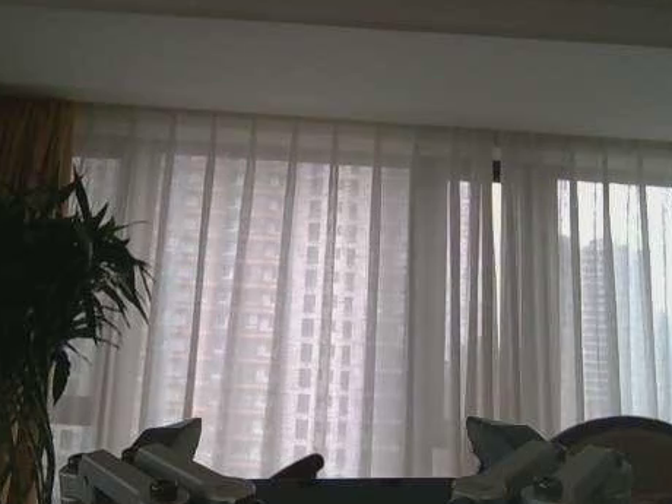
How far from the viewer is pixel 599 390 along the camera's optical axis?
2.551m

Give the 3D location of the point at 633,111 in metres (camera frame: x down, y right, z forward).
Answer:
(-0.556, 1.185, 2.403)

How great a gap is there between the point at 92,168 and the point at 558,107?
202.1 cm

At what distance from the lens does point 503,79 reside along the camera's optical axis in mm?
2187

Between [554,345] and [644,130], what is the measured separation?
0.999 m

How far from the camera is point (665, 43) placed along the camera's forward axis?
1.931 meters

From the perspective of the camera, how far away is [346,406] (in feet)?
7.969

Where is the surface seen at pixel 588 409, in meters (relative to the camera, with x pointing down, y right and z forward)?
(0.688, 1.095, 2.510)

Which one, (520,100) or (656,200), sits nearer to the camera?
(520,100)

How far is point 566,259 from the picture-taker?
270.1 cm

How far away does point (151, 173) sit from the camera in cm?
263.9

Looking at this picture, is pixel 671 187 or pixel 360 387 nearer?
pixel 360 387

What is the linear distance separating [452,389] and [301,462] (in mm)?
916

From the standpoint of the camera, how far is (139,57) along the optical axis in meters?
2.131

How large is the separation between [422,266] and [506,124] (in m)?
0.711

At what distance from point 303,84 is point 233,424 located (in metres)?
1.414

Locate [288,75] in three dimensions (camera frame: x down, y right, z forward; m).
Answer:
(-0.666, -0.181, 2.231)

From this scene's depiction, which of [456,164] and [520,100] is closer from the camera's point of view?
[520,100]

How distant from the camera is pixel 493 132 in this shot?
9.256 ft

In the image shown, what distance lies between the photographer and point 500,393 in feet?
8.215

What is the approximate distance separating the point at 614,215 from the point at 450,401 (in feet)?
3.870
